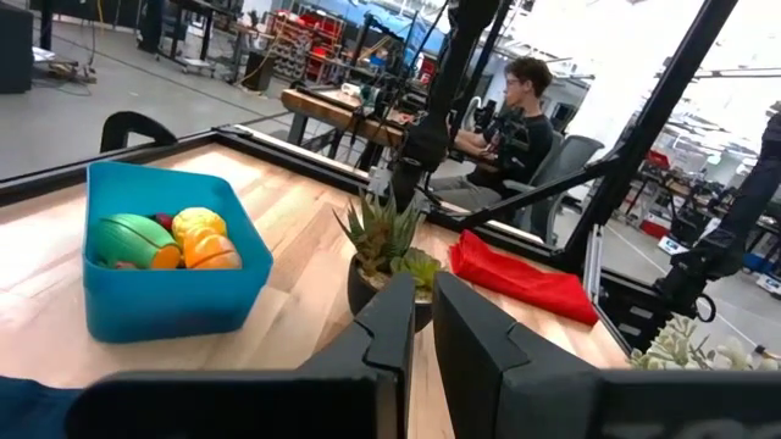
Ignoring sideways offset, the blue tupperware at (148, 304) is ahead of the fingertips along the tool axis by 5.4 in.
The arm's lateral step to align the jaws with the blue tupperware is 7.1 in to the left.
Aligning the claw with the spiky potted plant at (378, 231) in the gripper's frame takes 1.0 in to the left and 3.3 in down.
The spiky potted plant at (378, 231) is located 10.9 in from the end effector's fingertips.
